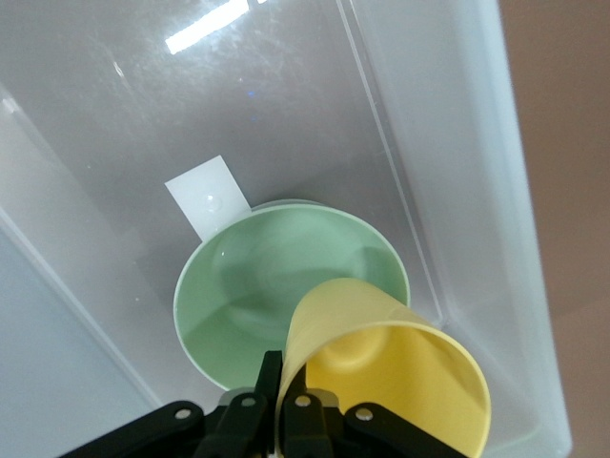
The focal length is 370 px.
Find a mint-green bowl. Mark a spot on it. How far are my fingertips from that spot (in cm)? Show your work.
Where the fingertips would meet: pixel (284, 373), depth ≈ 16.4 cm
Mint-green bowl: pixel (276, 286), depth ≈ 23.4 cm
Forward = object depth − fingertip depth = 23.4 − 16.4 = 7.0 cm
Right of the fingertips ≈ -0.9 cm
Down from the fingertips ≈ -2.8 cm
Straight-line distance = √(forward² + right² + down²) = √(7.0² + (-0.9)² + (-2.8)²) = 7.6 cm
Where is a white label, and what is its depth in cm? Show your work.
Position in the image: (204, 196)
Opposite edges: (192, 169), (226, 225)
Size in the image = √((226 − 192)² + (225 − 169)²) = 66 px
True size ≈ 3.7 cm
Distance from the camera = focal length × true size / size in the image = 370 × 3.7 / 66 = 20.7 cm
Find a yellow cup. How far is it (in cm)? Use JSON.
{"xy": [400, 372], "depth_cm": 19.1}
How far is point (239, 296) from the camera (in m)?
0.231
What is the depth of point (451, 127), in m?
0.190
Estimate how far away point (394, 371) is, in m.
0.194
